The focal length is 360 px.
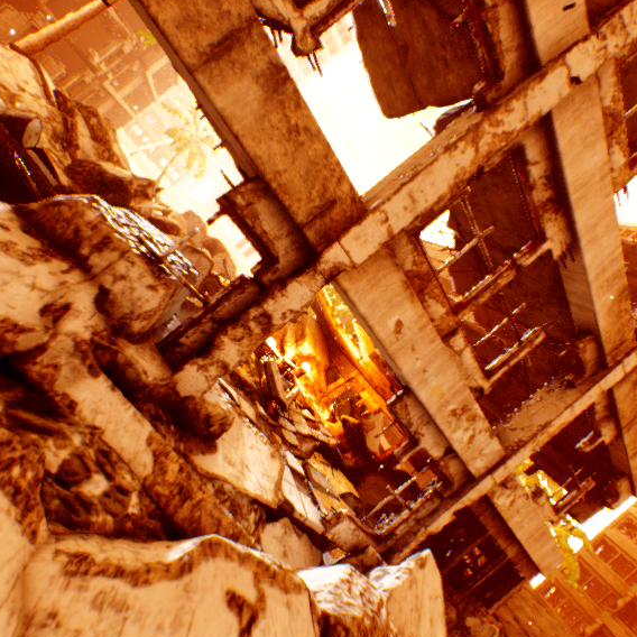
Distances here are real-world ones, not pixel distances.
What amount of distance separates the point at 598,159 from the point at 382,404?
1214 cm

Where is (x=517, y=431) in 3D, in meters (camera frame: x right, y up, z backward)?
(3.53, -2.01, -6.26)

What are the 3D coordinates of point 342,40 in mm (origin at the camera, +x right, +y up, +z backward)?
(4582, 52189, -69241)

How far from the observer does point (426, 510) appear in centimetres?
608

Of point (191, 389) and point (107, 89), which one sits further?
point (107, 89)

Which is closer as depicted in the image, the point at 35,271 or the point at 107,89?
the point at 35,271

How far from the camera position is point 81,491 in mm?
2441

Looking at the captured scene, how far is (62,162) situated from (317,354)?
1259 cm

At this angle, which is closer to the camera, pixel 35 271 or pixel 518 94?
pixel 35 271

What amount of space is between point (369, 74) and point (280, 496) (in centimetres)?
729

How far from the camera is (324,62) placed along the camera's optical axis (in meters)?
65.8

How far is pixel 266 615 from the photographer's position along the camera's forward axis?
8.20ft

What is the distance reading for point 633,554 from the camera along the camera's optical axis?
29671 mm

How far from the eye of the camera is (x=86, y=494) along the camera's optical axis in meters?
2.47

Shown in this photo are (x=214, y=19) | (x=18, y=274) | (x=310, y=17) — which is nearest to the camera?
(x=18, y=274)

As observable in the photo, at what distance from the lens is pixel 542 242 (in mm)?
4795

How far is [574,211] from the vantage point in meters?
4.62

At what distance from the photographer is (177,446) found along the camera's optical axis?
3.60m

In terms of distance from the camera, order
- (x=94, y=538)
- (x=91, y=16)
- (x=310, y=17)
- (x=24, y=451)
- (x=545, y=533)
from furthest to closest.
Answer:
(x=91, y=16) → (x=545, y=533) → (x=310, y=17) → (x=94, y=538) → (x=24, y=451)

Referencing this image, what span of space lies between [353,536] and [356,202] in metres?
5.10

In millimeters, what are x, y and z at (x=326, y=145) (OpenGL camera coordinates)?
(79, 1580, -3336)

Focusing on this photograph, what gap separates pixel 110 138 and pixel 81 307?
895 cm

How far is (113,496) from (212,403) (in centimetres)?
136
